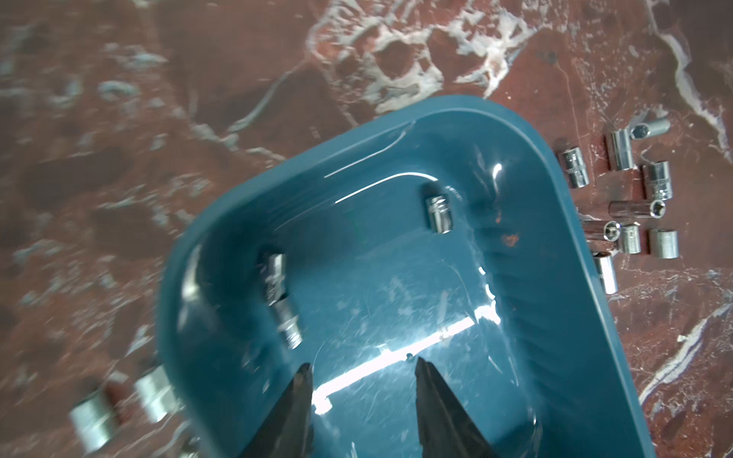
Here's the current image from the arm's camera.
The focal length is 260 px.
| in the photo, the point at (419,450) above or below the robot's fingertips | below |
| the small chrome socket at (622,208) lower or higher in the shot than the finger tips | higher |
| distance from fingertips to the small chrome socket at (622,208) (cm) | 21.5 |
